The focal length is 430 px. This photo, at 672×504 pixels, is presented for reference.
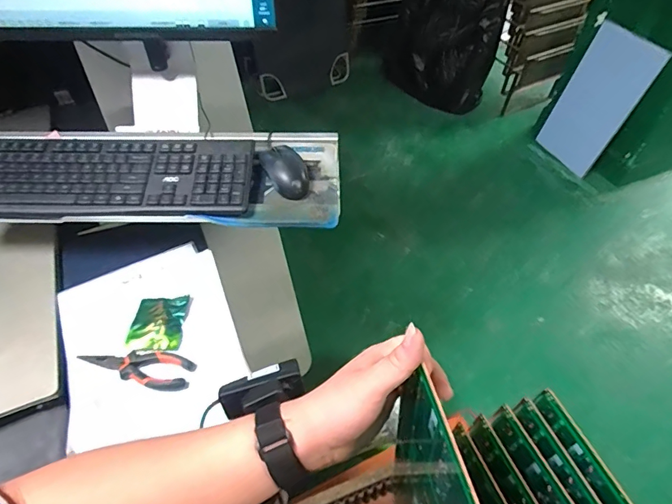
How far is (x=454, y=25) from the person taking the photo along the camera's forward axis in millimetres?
2153

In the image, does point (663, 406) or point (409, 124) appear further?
point (409, 124)

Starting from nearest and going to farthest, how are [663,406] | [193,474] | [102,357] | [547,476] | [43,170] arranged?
[193,474], [547,476], [102,357], [43,170], [663,406]

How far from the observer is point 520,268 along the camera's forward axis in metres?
1.787

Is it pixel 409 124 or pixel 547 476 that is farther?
pixel 409 124

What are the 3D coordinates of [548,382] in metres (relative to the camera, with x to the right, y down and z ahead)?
(0.725, 0.446, 1.500)

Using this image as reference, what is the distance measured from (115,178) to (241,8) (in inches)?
12.29

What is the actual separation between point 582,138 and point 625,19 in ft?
1.627

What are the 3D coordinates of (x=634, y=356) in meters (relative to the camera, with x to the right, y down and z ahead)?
(1.047, 0.365, 1.546)

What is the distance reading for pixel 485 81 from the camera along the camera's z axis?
7.749ft

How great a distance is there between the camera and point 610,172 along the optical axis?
2.013 m

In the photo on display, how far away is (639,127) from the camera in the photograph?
1.847m

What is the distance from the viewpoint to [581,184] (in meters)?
2.062

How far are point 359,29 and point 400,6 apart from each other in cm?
26.2

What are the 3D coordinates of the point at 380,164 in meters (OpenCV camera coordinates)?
(0.224, -0.446, 2.190)

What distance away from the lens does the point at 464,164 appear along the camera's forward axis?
86.61 inches

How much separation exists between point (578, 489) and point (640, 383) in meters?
1.293

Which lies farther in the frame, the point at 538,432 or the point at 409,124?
the point at 409,124

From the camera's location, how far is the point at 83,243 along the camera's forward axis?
2.396 feet

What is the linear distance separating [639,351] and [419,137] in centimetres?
138.2

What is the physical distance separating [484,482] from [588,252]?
168.3 cm

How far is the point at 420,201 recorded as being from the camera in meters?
2.045

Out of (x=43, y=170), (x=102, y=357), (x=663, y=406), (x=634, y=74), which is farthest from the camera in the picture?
(x=634, y=74)
